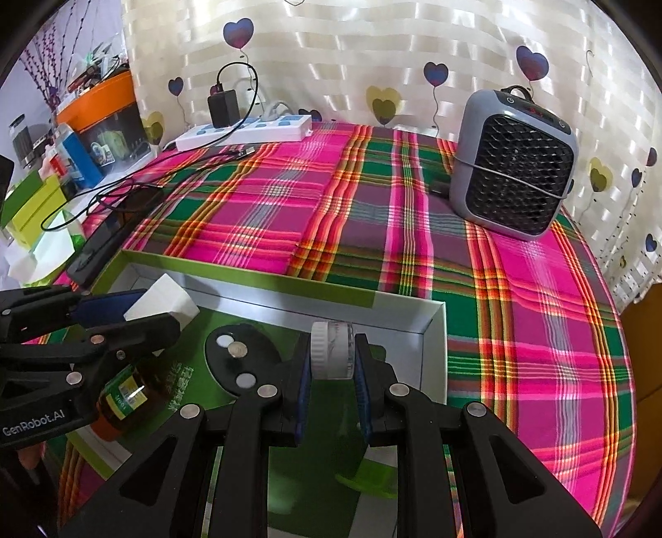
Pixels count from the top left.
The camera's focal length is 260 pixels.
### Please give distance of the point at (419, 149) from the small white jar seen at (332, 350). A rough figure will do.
346 mm

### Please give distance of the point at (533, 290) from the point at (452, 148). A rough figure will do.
287 mm

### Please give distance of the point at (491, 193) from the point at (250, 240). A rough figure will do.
211 mm

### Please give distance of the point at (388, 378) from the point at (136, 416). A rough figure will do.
154 mm

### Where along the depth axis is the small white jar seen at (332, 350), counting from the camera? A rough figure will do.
101 mm

